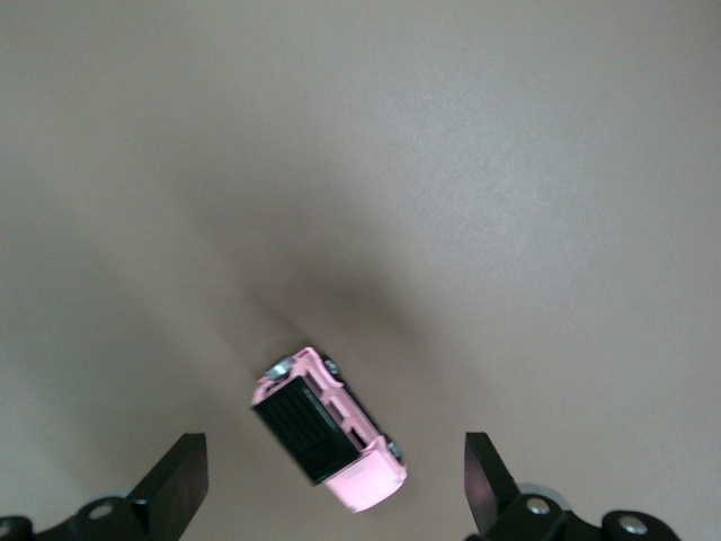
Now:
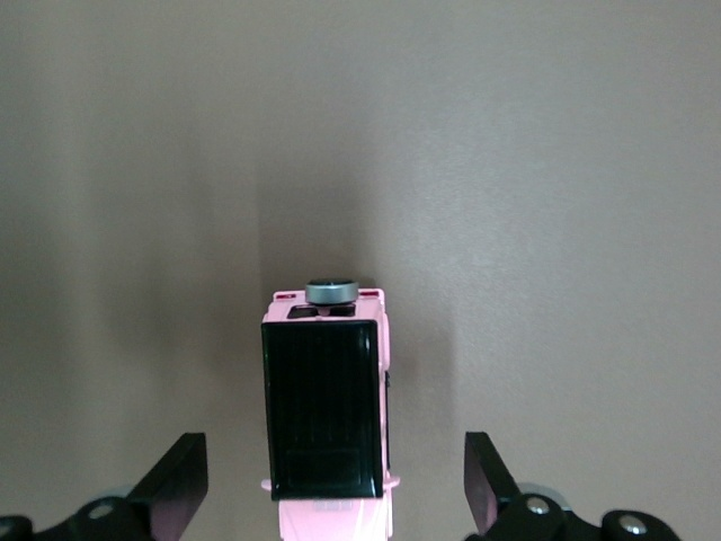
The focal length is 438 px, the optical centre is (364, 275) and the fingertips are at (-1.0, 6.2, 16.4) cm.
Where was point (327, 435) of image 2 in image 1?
[317, 440]
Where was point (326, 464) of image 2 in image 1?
[327, 454]
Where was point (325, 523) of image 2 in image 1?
[357, 481]
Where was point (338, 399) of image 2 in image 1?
[309, 422]
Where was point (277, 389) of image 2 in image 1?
[277, 434]
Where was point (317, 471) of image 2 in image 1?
[325, 459]
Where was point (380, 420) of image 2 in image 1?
[340, 418]
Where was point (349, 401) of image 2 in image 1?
[315, 420]
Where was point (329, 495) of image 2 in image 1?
[340, 466]
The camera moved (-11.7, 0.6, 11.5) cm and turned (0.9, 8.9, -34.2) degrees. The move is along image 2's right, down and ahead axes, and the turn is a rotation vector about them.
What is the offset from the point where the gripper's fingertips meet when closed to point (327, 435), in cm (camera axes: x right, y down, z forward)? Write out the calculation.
Same point in image 1: (317, 440)
Lens distortion: small
Corrected for the turn = (317, 440) rotated by (-0.9, -8.9, 34.2) degrees = (158, 377)
Disparity in x = 158 − 327 = -169 px
Pixels from centre = 158 − 364 = -206 px
Depth = (focal length × move right − pixels from centre × move ahead) / disparity = (438 × (-11.7) − (-206) × 11.5) / (-169) = (-5124.6 − (-2369)) / (-169) = -2755.6 / (-169) = 16.3 cm
Right of the camera = (x − centre x) × depth / focal length = (327 − 364) × 16.3 / 438 = -1.4 cm
Down from the camera = (y − centre y) × depth / focal length = (435 − 275) × 16.3 / 438 = 6.0 cm
From the fingertips = (right, down, depth) − fingertips = (-1.4, 6.0, 16.3) − (-1.0, 6.2, 16.4) = (-0.4, -0.2, -0.1) cm
If I closed now, would that point be between the fingertips? yes
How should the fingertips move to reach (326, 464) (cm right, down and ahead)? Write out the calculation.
Same point in image 1: (327, 454)
Lens distortion: small
Corrected for the turn = (327, 454) rotated by (-0.9, -8.9, 34.2) degrees = (158, 395)
Disparity in x = 158 − 326 = -168 px
Pixels from centre = 158 − 364 = -206 px
Depth = (focal length × move right − pixels from centre × move ahead) / disparity = (438 × (-11.7) − (-206) × 11.5) / (-168) = (-5124.6 − (-2369)) / (-168) = -2755.6 / (-168) = 16.4 cm
Right of the camera = (x − centre x) × depth / focal length = (326 − 364) × 16.4 / 438 = -1.4 cm
Down from the camera = (y − centre y) × depth / focal length = (464 − 275) × 16.4 / 438 = 7.1 cm
From the fingertips = (right, down, depth) − fingertips = (-1.4, 7.1, 16.4) − (-1.0, 6.2, 16.4) = (-0.4, 0.9, 0.0) cm
If I closed now, would that point be between the fingertips? yes
